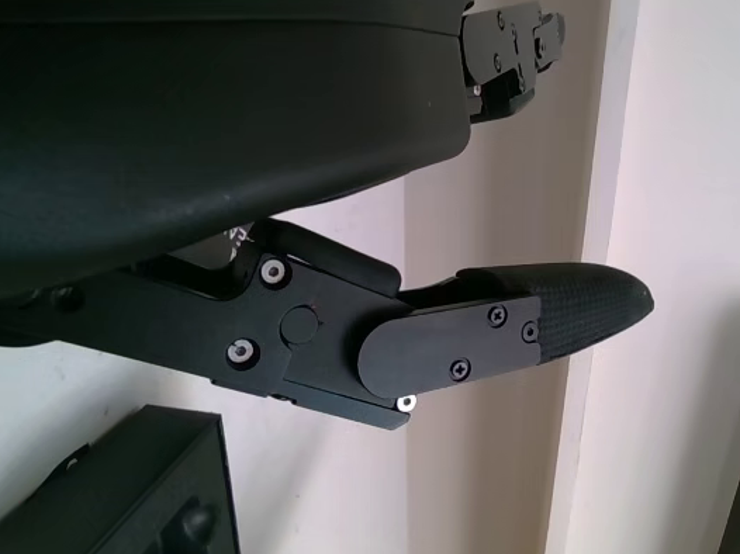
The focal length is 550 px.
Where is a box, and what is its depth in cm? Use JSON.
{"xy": [116, 536], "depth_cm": 16.1}
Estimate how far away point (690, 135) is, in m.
0.582
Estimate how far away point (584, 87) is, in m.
0.564
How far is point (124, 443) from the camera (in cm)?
19.5
